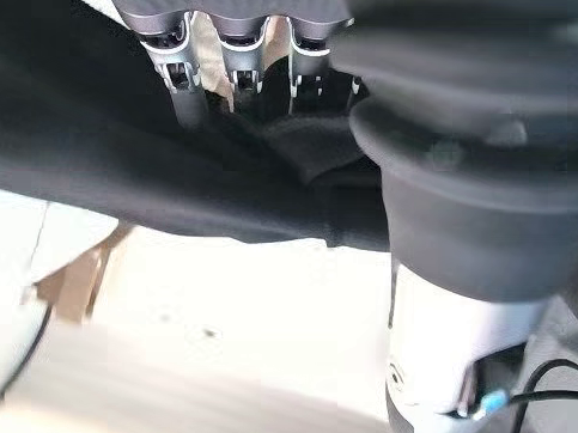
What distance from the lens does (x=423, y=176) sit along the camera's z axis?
67 millimetres

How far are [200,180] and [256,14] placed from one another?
69mm

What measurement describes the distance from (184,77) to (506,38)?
0.100 meters

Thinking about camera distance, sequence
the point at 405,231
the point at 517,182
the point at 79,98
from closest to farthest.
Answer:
the point at 517,182 → the point at 405,231 → the point at 79,98

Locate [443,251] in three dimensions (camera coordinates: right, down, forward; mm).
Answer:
(33, 8, 84)

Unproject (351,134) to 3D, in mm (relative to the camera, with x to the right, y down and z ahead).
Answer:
(23, -30, 140)

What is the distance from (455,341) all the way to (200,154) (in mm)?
104

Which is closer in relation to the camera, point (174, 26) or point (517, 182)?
point (517, 182)

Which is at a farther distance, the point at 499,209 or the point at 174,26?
the point at 174,26

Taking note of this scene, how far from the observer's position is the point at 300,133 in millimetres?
144

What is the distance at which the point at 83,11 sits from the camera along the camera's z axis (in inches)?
5.70

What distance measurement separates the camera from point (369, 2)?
5.6 cm

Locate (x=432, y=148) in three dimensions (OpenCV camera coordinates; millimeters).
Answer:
(24, -11, 64)

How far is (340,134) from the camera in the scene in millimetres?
141

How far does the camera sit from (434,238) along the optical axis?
0.082 metres

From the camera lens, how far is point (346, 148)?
0.142 m

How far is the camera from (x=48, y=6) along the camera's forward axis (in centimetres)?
14.0

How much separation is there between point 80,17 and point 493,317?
6.86 inches

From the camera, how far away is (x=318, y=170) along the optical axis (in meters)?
0.144

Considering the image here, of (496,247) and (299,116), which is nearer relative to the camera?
(496,247)

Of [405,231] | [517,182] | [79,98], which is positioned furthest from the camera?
[79,98]

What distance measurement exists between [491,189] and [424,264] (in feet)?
0.100
